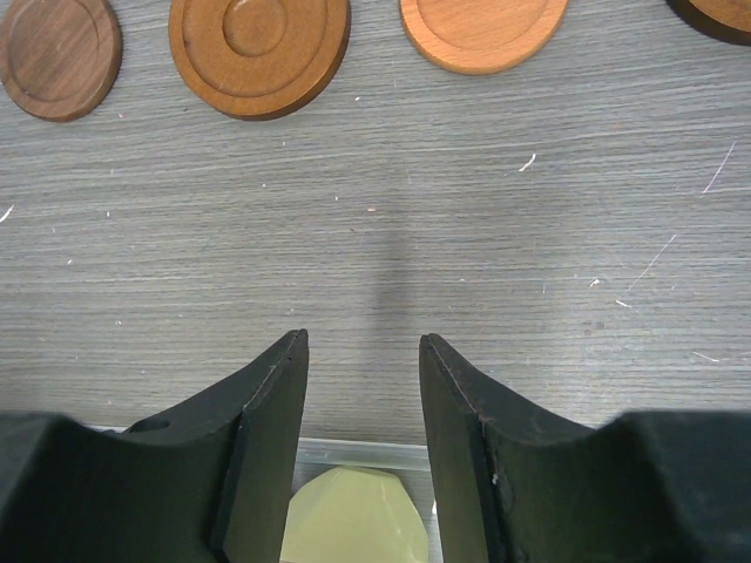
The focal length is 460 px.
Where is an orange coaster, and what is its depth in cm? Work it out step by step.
Location: (467, 35)
Edge pixels: (411, 37), (549, 37)
Size in pixels = 549 − 411 = 138 px
Actual size ≈ 7.2 cm
Depth = focal length × actual size / size in pixels = 460 × 7.2 / 138 = 24.0 cm
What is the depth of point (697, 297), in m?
0.232
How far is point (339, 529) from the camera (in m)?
0.214
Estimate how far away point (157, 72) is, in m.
0.286
